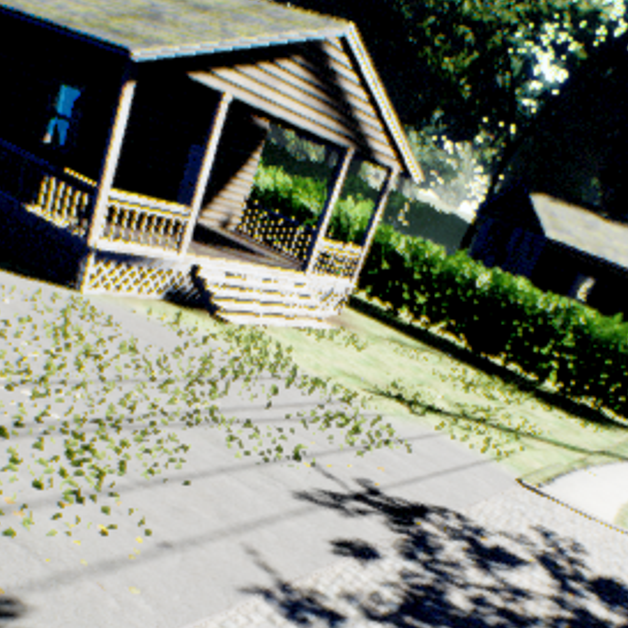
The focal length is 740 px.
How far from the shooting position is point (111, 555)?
658cm

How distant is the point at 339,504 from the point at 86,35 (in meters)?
9.70

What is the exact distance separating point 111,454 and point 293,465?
2.70 meters

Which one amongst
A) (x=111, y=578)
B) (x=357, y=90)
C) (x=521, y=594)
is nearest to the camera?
(x=111, y=578)

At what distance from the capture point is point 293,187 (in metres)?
29.5

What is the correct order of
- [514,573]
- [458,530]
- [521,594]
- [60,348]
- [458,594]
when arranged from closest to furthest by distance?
[458,594], [521,594], [514,573], [458,530], [60,348]

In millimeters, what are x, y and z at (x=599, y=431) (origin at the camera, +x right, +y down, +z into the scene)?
(8014, 3391, 20710)

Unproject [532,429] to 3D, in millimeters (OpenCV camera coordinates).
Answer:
(5346, 2894, 18008)

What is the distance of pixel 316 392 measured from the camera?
14.4m

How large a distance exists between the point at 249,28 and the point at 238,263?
16.9ft

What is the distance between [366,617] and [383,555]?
5.15 ft

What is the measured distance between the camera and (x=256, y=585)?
693cm

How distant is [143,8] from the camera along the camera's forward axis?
16970 millimetres

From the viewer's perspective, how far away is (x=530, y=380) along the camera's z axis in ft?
81.2

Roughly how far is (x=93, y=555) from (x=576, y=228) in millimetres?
33773

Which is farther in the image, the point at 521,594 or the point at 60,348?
the point at 60,348

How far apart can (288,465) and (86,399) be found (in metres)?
2.95

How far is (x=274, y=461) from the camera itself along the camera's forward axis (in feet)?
33.5

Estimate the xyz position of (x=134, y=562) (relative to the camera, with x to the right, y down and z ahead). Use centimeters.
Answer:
(-171, 235, 660)

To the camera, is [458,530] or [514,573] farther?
[458,530]

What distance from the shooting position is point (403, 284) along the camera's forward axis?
2649cm

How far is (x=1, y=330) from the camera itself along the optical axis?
37.5 feet

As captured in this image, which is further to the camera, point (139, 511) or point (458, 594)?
point (458, 594)
